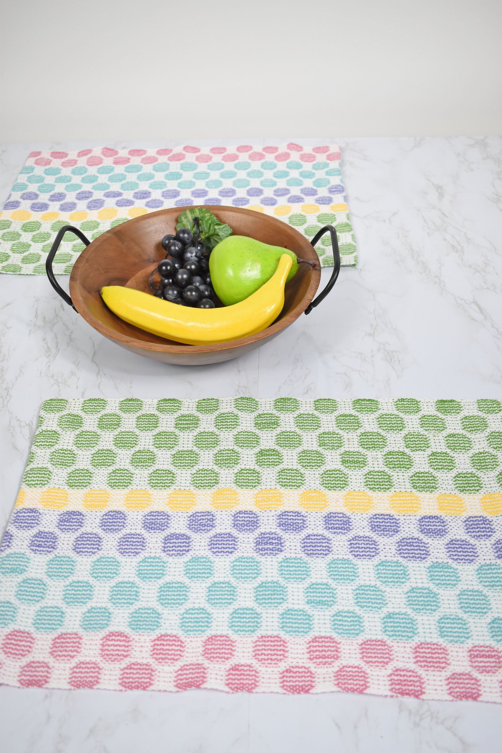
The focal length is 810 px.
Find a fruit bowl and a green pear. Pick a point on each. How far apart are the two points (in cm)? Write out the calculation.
Fruit bowl: pixel (145, 254), depth ≈ 96.4 cm
Green pear: pixel (244, 266), depth ≈ 87.4 cm
Gap across the image ≈ 12.1 cm
Depth gap = 96.4 - 87.4 = 9.0 cm
Distance = √(gap across the image² + depth gap²) = √(12.1² + 9.0²) = 15.1 cm
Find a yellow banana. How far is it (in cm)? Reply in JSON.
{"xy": [202, 318], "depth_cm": 84.4}
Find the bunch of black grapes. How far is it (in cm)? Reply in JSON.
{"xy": [184, 270], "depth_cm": 89.5}
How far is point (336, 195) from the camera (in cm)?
117.7
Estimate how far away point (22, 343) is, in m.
0.980
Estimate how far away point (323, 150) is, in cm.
127.7
